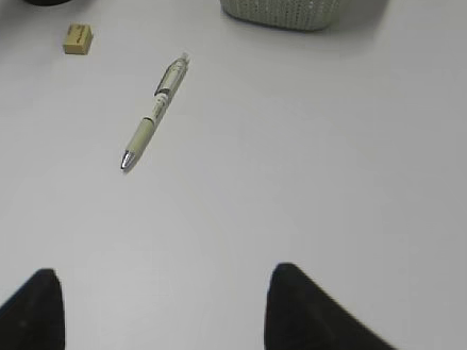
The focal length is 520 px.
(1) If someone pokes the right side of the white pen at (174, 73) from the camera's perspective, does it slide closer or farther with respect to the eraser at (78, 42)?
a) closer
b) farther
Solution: a)
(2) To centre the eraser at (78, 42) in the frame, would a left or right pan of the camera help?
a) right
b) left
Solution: b)
